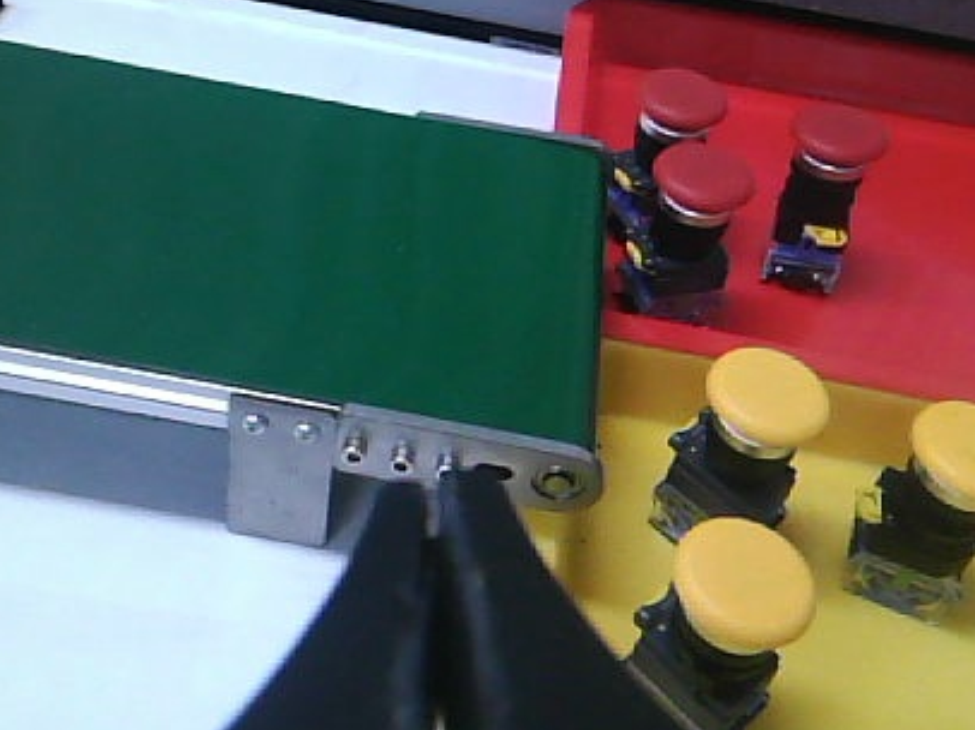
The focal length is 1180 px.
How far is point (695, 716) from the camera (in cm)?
33.3
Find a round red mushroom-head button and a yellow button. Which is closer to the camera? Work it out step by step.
Round red mushroom-head button: at (836, 135), depth: about 46.9 cm
Yellow button: at (740, 579), depth: about 31.1 cm
Depths: 31.1 < 46.9
Answer: yellow button
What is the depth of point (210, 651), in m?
0.36
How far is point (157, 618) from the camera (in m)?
0.37
